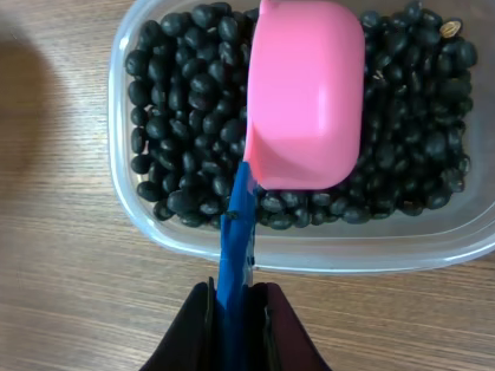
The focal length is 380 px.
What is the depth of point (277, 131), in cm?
12.9
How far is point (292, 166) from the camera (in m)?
0.133
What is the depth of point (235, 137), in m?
0.154
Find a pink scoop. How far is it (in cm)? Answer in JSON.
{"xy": [307, 49], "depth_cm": 12.7}
